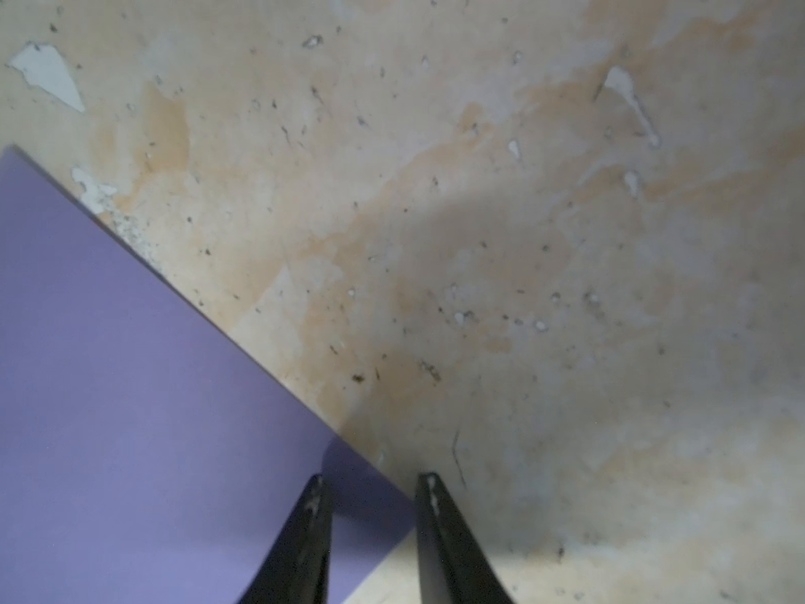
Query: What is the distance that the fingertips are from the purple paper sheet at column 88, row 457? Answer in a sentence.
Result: The separation between the fingertips and the purple paper sheet at column 88, row 457 measures 8.2 cm.
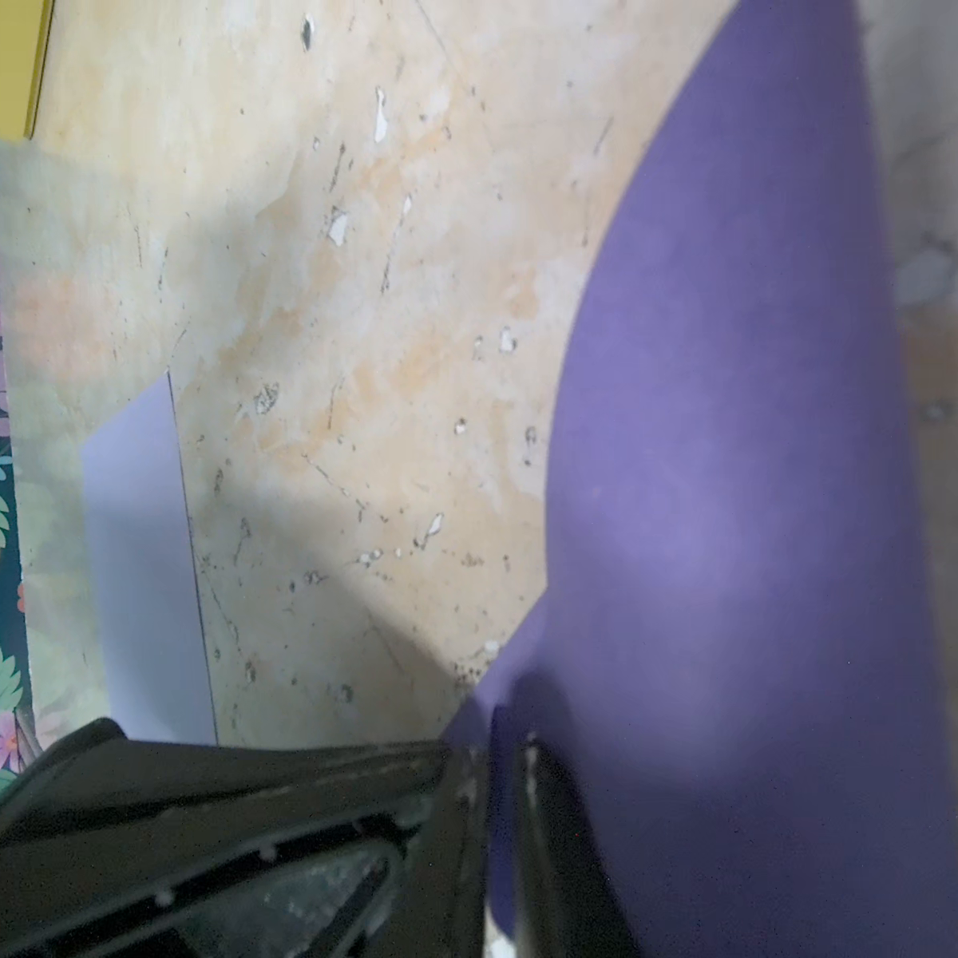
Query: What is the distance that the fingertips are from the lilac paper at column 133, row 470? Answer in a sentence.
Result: The separation between the fingertips and the lilac paper at column 133, row 470 measures 22.0 cm.
